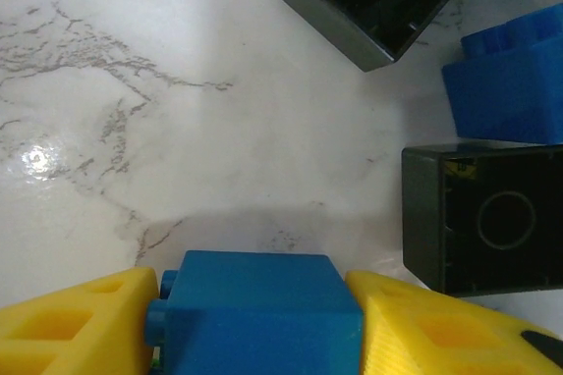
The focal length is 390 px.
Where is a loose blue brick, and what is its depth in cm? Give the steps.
Position in the image: (509, 82)
Edges: (502, 25), (502, 139)
Size in pixels = 139 - 25 = 114 px
Real size ≈ 2.4 cm
Depth = focal length × real size / size in pixels = 390 × 2.4 / 114 = 8.2 cm
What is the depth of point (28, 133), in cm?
9.8
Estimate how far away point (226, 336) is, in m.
0.074
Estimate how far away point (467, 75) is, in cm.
8.9
